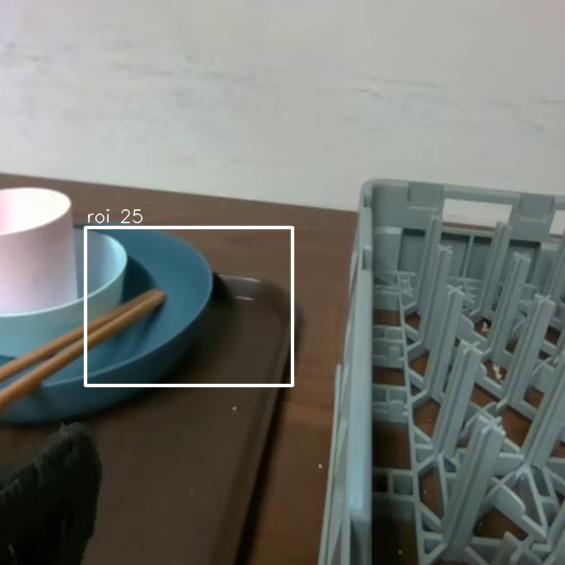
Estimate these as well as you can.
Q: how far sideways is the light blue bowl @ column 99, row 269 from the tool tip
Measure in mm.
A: left by 184 mm
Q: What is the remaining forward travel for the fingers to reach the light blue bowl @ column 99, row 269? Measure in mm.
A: 280 mm
